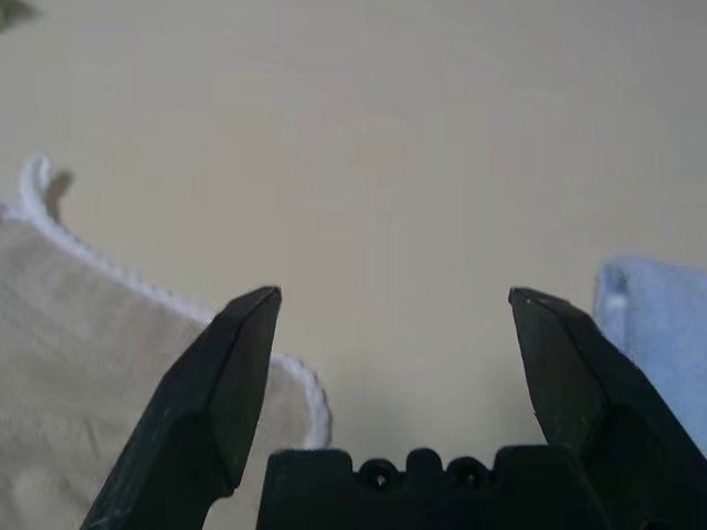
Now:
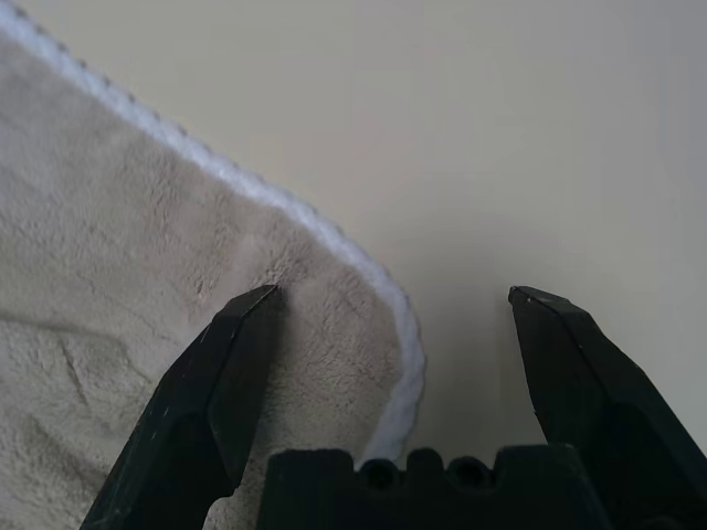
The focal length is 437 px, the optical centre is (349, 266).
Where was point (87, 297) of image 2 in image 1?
[106, 386]
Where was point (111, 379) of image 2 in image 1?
[117, 438]
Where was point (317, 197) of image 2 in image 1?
hidden
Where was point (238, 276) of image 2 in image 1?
hidden
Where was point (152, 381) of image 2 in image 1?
hidden
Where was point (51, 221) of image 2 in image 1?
[86, 342]
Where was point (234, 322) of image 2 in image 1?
on the gripper
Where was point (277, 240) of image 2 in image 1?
hidden
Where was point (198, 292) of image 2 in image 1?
hidden
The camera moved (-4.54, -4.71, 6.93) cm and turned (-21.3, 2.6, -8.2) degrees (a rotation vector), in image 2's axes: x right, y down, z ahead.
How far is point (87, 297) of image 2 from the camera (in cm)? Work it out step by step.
In image 1: (106, 386)
Lens distortion: small
Corrected for the turn = (106, 386) rotated by (21.3, -2.6, 8.2) degrees = (81, 184)
Shift in y = 184 - 297 = -113 px
Pixels from centre = 184 - 266 = -82 px
Depth = (focal length * move down - pixels from centre * move ahead) / shift = (437 * (-4.71) - (-82) * 6.93) / (-113) = (-2058.27 - (-568.26)) / (-113) = -1490.01 / (-113) = 13.2 cm
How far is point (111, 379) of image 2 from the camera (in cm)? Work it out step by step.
In image 1: (117, 438)
Lens distortion: small
Corrected for the turn = (117, 438) rotated by (21.3, -2.6, 8.2) degrees = (95, 236)
Shift in y = 236 - 379 = -143 px
Pixels from centre = 236 - 266 = -30 px
Depth = (focal length * move down - pixels from centre * move ahead) / shift = (437 * (-4.71) - (-30) * 6.93) / (-143) = (-2058.27 - (-207.9)) / (-143) = -1850.37 / (-143) = 12.9 cm
